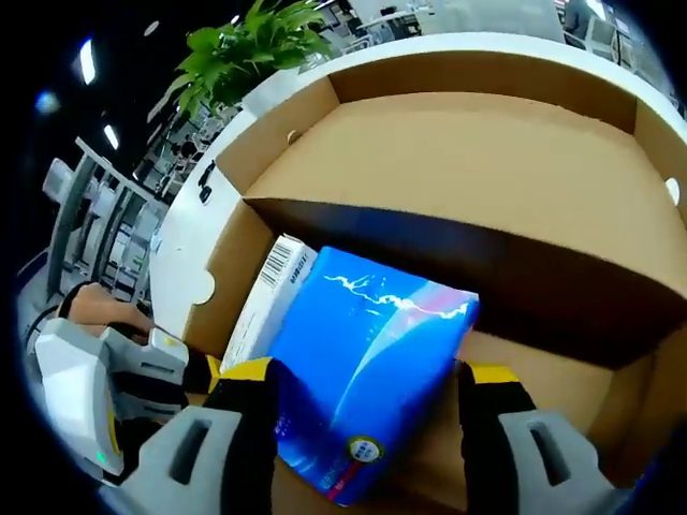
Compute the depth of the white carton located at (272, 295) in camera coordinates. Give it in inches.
About 5.1 in.

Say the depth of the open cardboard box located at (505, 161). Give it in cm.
About 7.6 cm.

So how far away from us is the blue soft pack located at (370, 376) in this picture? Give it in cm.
About 9.0 cm.

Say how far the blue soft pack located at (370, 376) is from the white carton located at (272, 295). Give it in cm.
About 7.6 cm.

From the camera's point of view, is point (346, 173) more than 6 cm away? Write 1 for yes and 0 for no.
1

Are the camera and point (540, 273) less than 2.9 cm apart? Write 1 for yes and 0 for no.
0

